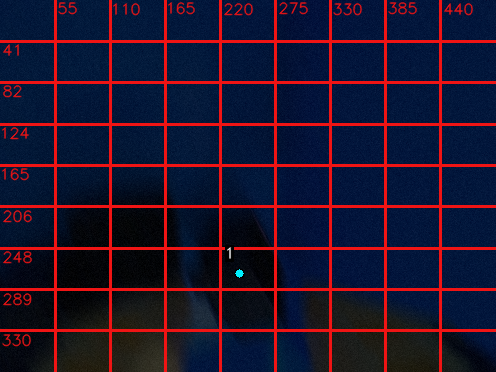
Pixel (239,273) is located 1 cm from the end effector's fingertips.
